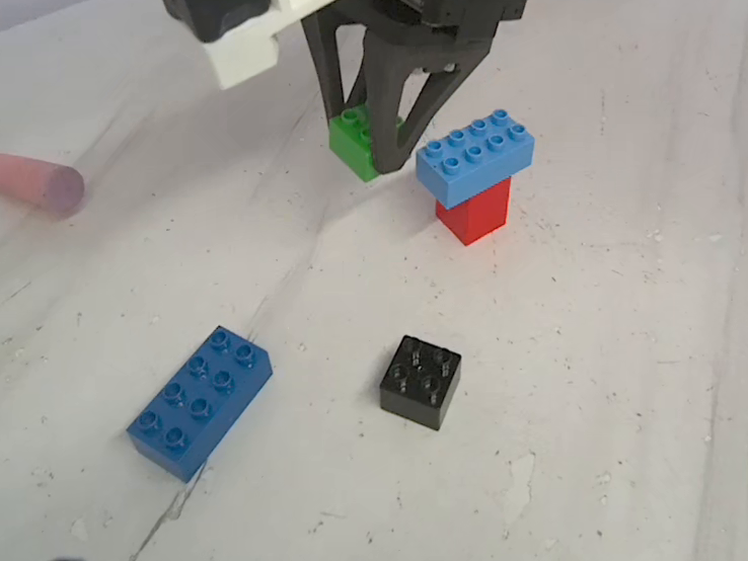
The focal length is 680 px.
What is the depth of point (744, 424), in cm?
34.5
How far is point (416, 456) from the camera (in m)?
0.33
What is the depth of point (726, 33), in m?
0.60
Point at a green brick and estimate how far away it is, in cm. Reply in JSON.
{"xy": [349, 143], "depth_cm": 35.7}
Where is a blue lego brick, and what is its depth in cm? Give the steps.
Location: (221, 380)
Edge pixels: (173, 378), (231, 423)
Span in the image = √((231 - 173)² + (423 - 378)²) = 73 px
Actual span ≈ 3.4 cm
Depth = focal length × actual span / span in the image = 680 × 3.4 / 73 = 31.7 cm
